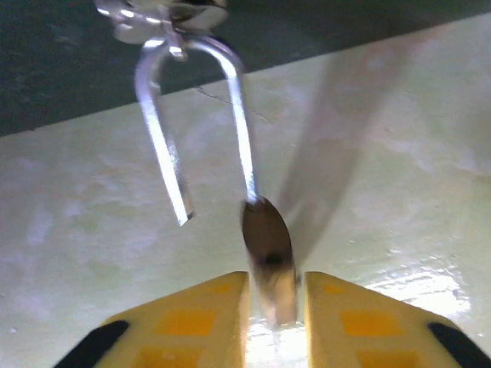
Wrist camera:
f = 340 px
How far ahead, along the approach direction, is the dark box located at (357,2) from the gripper fingers? [cm]

3.3 cm

what's the in-plane offset to the padlock located at (269,249) from the tool tip's line
[cm]

Left 0.2 cm, up 0.1 cm

Gripper aimed at the dark box located at (357,2), within 3 cm? True or false?

False

Shift needed to aim at the silver fitting located at (162,2), excluding any forward motion? [cm]

Left 2.1 cm, up 6.8 cm

What forward advance puts the fingertips level with the padlock located at (269,249)? [cm]

0.6 cm

